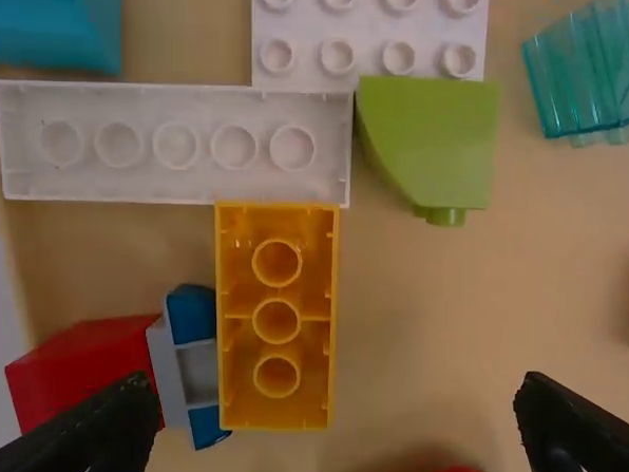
Suppose a fan blew on the red block seen at [86, 372] from the side that faces the centre of the picture. Which way would it get pushed, left or right?
a: right b: left
b
If I drag the orange-yellow brick seen at [278, 319] straight away from the green block seen at [438, 142], which way does it move in the image, left or right?
a: right b: left
b
Measuring x from the photo's centre, increasing to the left, is the green block seen at [438, 142]'s horizontal error positive or negative?
a: negative b: positive
a
If a cloth were dragged sideways across the view toward the left, which would be the final one it met, the orange-yellow brick seen at [278, 319] or the white brick seen at [176, 144]?
a: the white brick b: the orange-yellow brick
a
